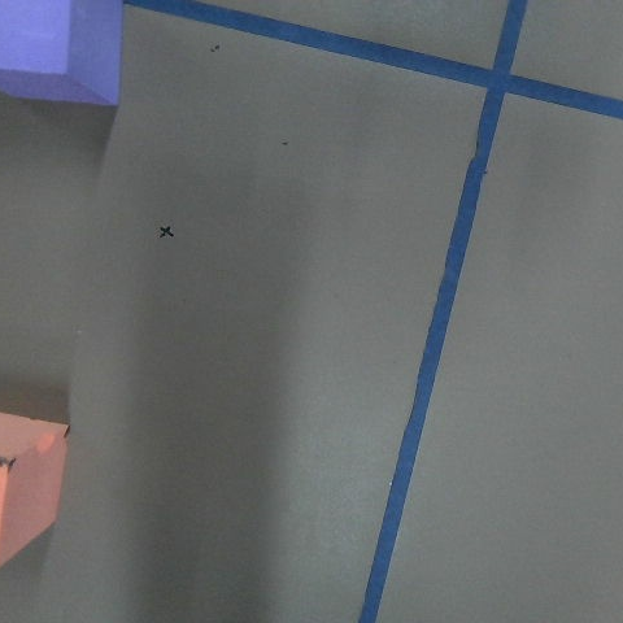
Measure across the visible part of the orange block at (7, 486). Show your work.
Actual span ≈ 8.2 cm
Endpoints: (7, 414), (7, 561)
Apparent span = 561 − 414 = 147 px
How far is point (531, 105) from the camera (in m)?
0.34
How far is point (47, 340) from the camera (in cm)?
35.0
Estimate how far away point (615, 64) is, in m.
0.34
